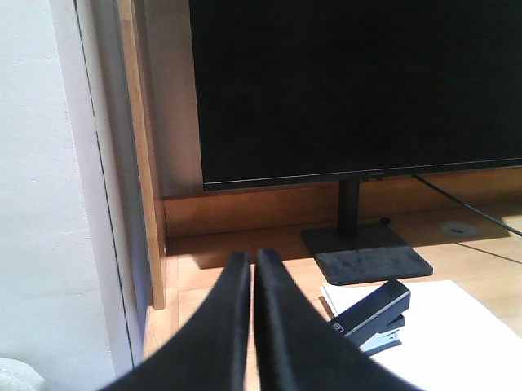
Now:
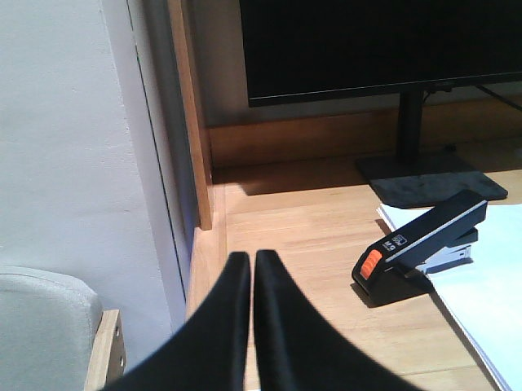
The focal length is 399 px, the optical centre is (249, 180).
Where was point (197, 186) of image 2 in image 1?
[152, 269]
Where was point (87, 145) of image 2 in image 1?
[43, 232]
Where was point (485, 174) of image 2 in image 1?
[415, 249]
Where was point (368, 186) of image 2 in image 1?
[313, 259]
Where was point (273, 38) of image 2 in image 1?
[227, 132]
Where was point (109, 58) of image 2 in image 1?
[71, 153]
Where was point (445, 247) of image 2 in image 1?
[377, 333]
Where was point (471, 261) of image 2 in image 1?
[400, 343]
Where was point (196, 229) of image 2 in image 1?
[149, 308]
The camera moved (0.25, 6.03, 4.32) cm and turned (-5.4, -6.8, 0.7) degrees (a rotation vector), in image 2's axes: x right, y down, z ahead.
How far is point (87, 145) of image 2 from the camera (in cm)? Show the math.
Match in image 1: (43, 232)
Lens distortion: small
Without the rotation = (43, 232) rotated by (5.4, 6.8, -0.7) degrees = (101, 194)
Parallax in y = 194 − 145 = 49 px
Pixels from centre = 194 − 180 = 14 px
Depth = (focal length × move down − pixels from centre × move ahead) / parallax = (399 × 6.03 − 14 × 4.32) / 49 = (2405.97 − 60.48) / 49 = 2345.49 / 49 = 47.9 cm
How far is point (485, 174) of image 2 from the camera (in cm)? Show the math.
Match in image 1: (415, 249)
Lens distortion: small
Without the rotation = (415, 249) rotated by (5.4, 6.8, -0.7) degrees = (472, 211)
Parallax in y = 211 − 174 = 37 px
Pixels from centre = 211 − 180 = 31 px
Depth = (focal length × move down − pixels from centre × move ahead) / parallax = (399 × 6.03 − 31 × 4.32) / 37 = (2405.97 − 133.92) / 37 = 2272.05 / 37 = 61.4 cm
